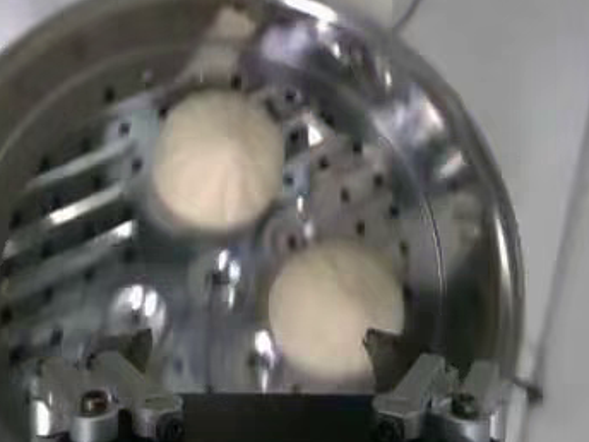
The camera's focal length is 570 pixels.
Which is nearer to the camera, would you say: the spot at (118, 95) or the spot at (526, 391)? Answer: the spot at (118, 95)
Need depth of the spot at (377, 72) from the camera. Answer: 322mm
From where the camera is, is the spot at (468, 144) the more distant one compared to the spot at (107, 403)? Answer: yes
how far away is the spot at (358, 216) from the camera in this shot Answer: 358mm
